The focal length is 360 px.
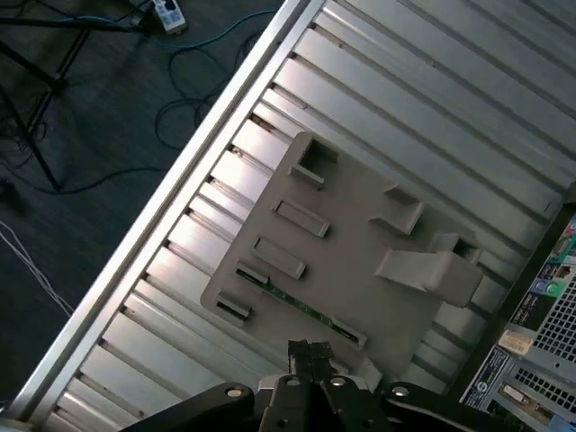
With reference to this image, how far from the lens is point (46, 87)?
118.3 cm

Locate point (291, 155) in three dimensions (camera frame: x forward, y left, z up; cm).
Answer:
(36.8, -0.5, 6.8)

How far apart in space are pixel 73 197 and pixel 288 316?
1.11m

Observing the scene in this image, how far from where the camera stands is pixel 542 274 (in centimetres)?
35.3

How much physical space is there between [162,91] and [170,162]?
0.813 ft

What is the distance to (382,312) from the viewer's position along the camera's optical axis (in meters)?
0.36

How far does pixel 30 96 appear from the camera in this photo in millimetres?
1188

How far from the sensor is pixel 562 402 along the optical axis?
11.26 inches

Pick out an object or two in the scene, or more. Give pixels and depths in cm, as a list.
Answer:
- grey fixture plate (352, 244): 36.4 cm

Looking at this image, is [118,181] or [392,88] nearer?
[392,88]

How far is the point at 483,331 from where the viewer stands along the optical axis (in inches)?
14.23

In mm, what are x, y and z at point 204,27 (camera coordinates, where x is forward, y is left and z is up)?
(1232, 285, 675)

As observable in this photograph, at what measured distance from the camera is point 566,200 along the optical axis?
36.0cm

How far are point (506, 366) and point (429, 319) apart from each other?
84 millimetres

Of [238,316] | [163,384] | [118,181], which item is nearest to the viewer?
[238,316]

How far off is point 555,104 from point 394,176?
0.20 m

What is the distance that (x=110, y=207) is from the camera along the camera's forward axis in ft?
3.90
